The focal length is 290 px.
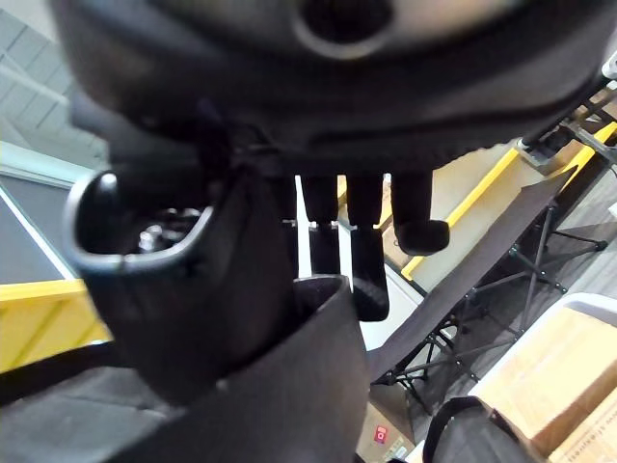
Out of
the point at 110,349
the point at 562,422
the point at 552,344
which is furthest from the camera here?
the point at 552,344

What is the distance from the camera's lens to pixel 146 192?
63 millimetres

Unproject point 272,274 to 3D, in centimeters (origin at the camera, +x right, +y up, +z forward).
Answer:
(-1.0, -0.9, 6.8)

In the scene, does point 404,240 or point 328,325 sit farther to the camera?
point 404,240

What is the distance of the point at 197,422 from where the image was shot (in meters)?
0.047

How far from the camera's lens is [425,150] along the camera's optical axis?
0.207 feet

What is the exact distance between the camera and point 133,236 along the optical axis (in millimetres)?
63

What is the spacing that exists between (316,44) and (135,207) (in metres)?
0.050

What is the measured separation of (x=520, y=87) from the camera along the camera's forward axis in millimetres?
53

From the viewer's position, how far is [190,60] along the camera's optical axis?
0.048 meters

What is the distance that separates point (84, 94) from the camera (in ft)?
0.175

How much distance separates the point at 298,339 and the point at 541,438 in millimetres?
425

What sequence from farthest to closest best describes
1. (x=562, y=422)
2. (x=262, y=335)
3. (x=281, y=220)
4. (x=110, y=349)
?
(x=562, y=422), (x=110, y=349), (x=281, y=220), (x=262, y=335)

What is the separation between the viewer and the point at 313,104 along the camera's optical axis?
54 millimetres

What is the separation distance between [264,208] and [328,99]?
0.088 ft

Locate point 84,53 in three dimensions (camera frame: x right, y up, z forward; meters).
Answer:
(-0.038, 0.031, 0.048)

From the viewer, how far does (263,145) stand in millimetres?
62

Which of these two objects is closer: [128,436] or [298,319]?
[298,319]

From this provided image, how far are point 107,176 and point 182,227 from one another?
2.3 centimetres

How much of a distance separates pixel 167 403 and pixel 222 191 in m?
0.050

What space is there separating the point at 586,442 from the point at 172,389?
41.5cm

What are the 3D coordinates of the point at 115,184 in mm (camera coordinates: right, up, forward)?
(-44, 12, 64)

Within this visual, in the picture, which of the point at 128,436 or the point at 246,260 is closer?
the point at 246,260
